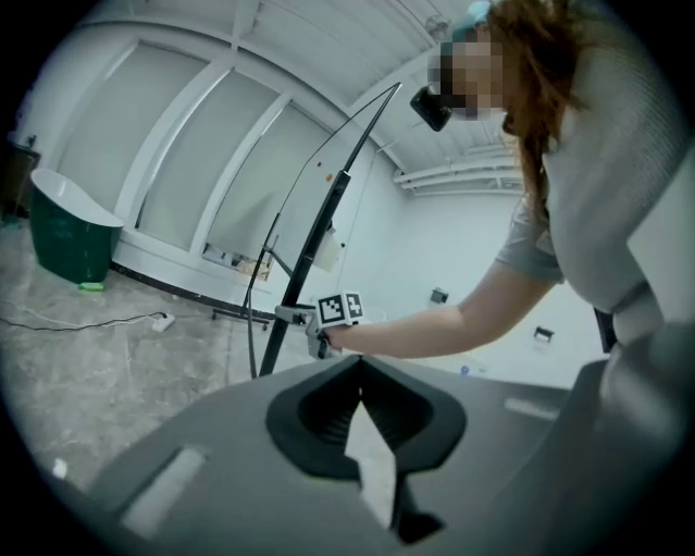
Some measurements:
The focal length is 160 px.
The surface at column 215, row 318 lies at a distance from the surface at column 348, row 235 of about 1.72 m.
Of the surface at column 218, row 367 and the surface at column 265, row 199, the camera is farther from the surface at column 265, row 199.
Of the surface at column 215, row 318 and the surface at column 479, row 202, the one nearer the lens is the surface at column 215, row 318.
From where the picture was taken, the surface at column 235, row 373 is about 0.85 m away.
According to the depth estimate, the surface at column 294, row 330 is 1.83 m from the camera.
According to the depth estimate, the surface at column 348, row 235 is 2.06 m from the camera.
